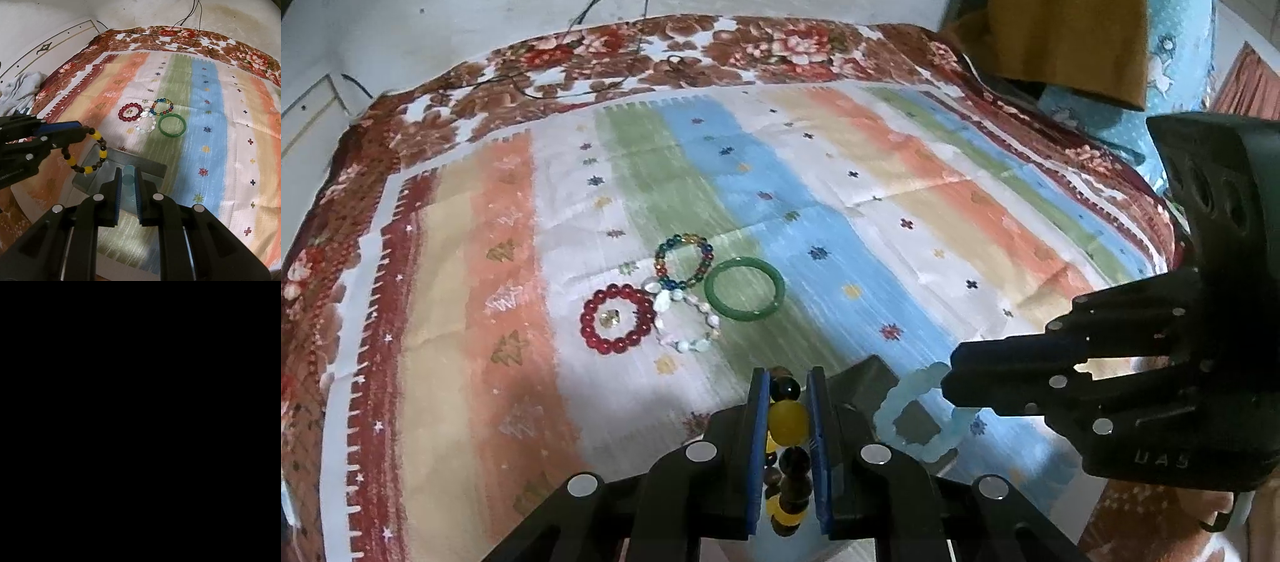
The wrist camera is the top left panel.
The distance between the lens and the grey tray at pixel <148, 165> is 21.4 centimetres.
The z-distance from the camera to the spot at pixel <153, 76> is 46.8 centimetres.
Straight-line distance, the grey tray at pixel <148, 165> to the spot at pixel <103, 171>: 7.4 centimetres.
